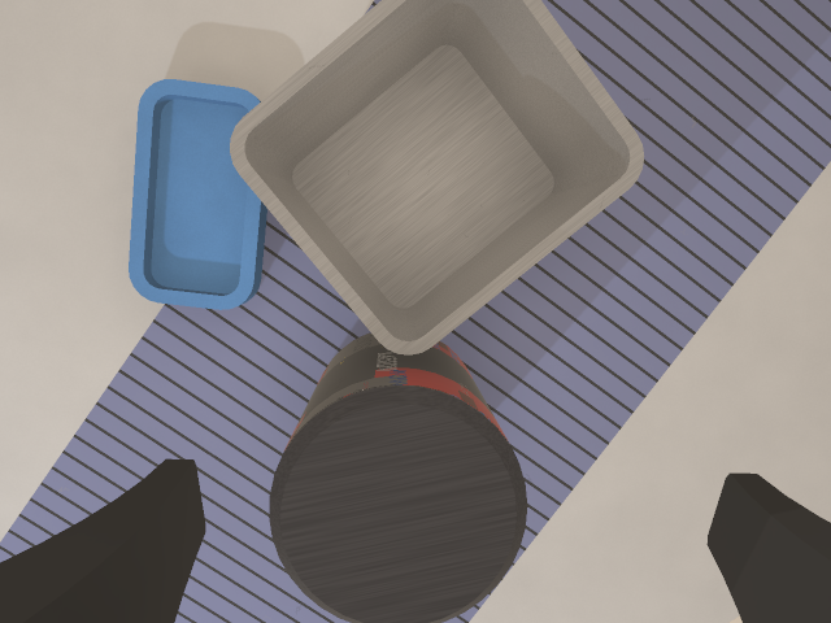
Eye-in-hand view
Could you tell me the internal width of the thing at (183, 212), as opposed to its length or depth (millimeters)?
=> 40 millimetres.
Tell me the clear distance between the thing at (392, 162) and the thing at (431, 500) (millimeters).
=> 5 millimetres.
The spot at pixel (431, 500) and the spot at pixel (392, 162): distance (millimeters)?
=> 149 millimetres.
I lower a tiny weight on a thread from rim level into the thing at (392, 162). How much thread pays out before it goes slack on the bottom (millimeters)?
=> 83 millimetres.
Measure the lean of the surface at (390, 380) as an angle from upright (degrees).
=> 1 deg.
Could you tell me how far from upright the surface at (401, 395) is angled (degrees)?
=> 45 deg.
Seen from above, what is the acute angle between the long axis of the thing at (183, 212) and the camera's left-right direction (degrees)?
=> 83 deg.
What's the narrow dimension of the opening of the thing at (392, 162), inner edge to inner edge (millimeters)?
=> 79 millimetres.
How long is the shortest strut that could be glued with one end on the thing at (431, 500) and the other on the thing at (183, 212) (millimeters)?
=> 45 millimetres.
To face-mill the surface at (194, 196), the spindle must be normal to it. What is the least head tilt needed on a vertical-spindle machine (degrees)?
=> 0 deg.
